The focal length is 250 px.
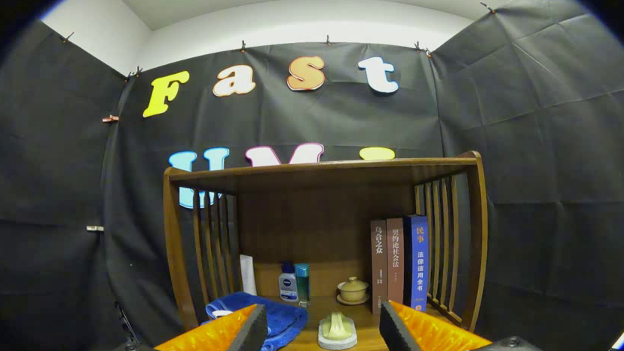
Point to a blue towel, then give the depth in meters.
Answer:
(279, 318), 0.408 meters

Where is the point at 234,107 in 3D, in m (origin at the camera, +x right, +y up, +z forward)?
(-0.379, 0.393, 1.140)

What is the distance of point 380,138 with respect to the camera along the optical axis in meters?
1.120

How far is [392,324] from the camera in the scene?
0.333 feet

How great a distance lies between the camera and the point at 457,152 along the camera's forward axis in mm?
1055

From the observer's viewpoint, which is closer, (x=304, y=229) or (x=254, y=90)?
(x=304, y=229)

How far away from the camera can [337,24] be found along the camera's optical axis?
53.41 inches

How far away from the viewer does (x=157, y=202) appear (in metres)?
1.016

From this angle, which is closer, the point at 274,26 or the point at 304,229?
the point at 304,229

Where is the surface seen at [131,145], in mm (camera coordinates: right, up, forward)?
(-986, 222, 1083)

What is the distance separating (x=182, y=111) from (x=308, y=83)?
0.669 metres

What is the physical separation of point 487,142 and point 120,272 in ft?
6.276

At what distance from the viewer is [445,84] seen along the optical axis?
115.9 cm

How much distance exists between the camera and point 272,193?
28.21 inches

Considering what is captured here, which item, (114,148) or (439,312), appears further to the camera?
(114,148)

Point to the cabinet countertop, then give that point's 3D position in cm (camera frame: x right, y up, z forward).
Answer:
[362,344], at (9.5, -36.5, 35.6)

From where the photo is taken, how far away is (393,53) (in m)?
1.278

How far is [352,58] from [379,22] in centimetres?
56.8

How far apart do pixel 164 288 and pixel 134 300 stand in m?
0.241
